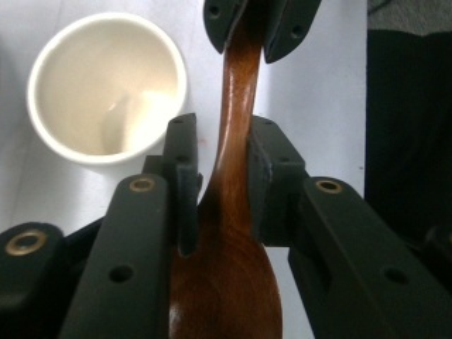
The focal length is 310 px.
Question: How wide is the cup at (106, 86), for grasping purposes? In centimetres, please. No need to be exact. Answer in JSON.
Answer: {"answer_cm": 6}

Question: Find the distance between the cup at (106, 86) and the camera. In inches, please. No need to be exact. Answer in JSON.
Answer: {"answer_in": 6}

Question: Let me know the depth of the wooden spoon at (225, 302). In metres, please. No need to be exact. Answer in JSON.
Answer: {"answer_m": 0.09}

